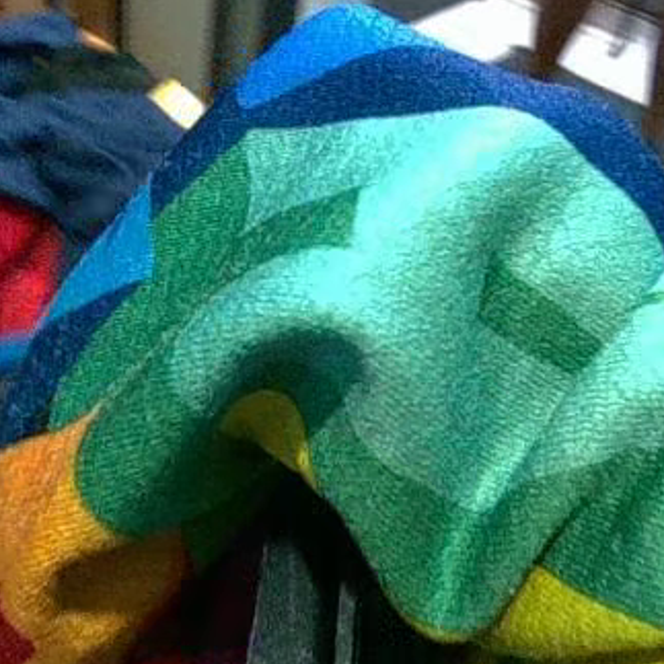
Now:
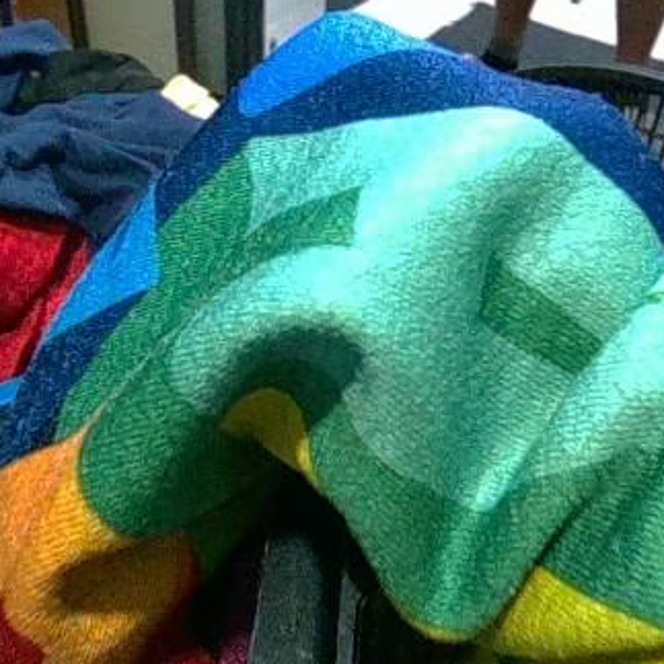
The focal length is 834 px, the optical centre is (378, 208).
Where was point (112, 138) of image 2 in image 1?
[94, 134]
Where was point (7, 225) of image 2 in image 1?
out of view
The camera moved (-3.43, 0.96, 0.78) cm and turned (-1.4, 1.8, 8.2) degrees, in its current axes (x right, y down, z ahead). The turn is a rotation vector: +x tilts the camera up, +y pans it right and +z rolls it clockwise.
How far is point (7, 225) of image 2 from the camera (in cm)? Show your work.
Same point in image 1: out of view, so can't triangulate
Estimated depth ~ 42.0 cm
